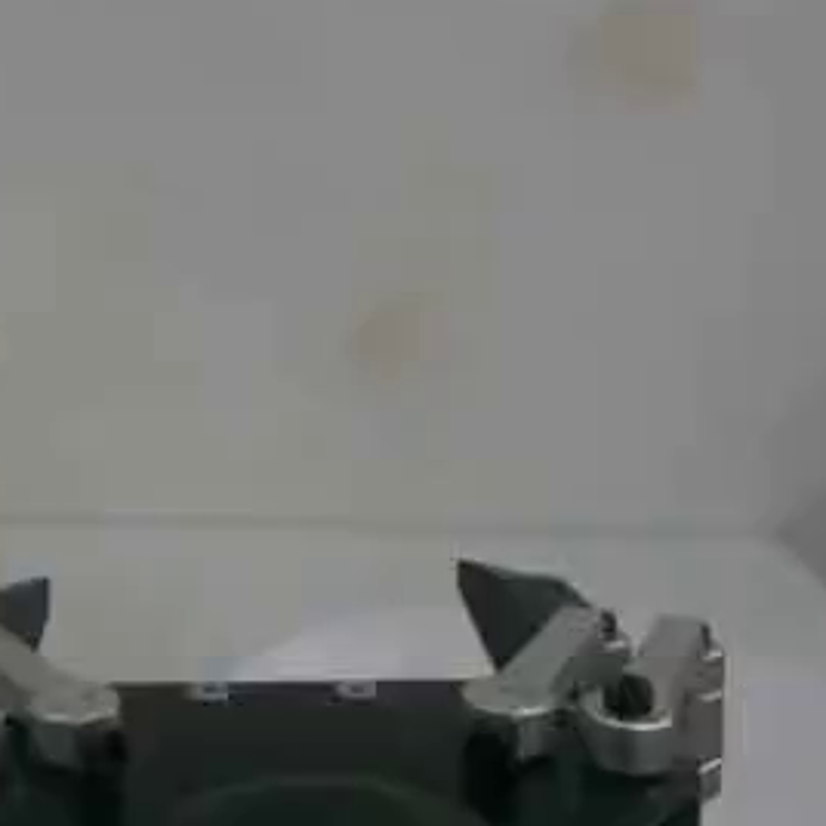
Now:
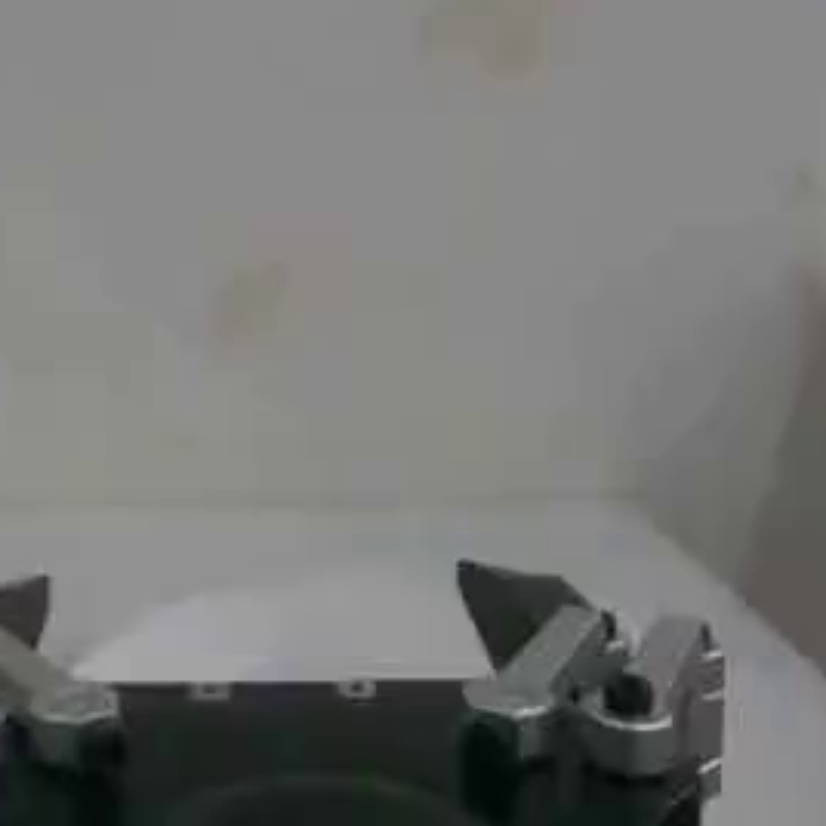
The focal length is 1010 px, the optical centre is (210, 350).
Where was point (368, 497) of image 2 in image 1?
[500, 529]
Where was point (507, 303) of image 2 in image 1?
[648, 336]
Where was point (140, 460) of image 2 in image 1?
[271, 485]
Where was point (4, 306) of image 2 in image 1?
[143, 332]
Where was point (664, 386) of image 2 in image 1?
[817, 424]
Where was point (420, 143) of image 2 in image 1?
[560, 174]
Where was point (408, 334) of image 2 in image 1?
[544, 366]
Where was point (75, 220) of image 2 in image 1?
[213, 250]
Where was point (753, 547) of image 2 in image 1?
out of view
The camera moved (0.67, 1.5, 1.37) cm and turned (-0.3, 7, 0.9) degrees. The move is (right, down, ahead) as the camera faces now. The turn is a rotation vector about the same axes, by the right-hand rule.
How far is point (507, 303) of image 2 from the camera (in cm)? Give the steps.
Same point in image 1: (648, 336)
Lens distortion: small
With the camera's turn undone = (648, 336) rotated by (0.3, -7, -0.9) degrees = (508, 326)
Shift in y = 326 - 303 = 23 px
Pixels from centre = 326 - 350 = -24 px
Depth = (focal length * move down - pixels from centre * move ahead) / shift = (1010 * 1.5 - (-24) * 1.37) / 23 = (1515 - (-32.88)) / 23 = 1547.88 / 23 = 67.3 cm
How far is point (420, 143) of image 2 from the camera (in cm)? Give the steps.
Same point in image 1: (560, 174)
Lens distortion: small
With the camera's turn undone = (560, 174) rotated by (0.3, -7, -0.9) degrees = (424, 170)
Shift in y = 170 - 143 = 27 px
Pixels from centre = 170 - 350 = -180 px
Depth = (focal length * move down - pixels from centre * move ahead) / shift = (1010 * 1.5 - (-180) * 1.37) / 27 = (1515 - (-246.6)) / 27 = 1761.6 / 27 = 65.2 cm
